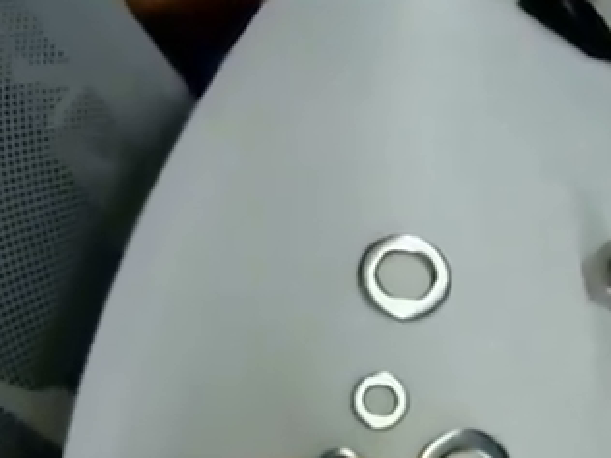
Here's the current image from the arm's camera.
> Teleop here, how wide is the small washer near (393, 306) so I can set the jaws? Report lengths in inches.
1.4 inches, roughly.
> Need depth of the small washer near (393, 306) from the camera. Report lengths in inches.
Approximately 5.9 inches.
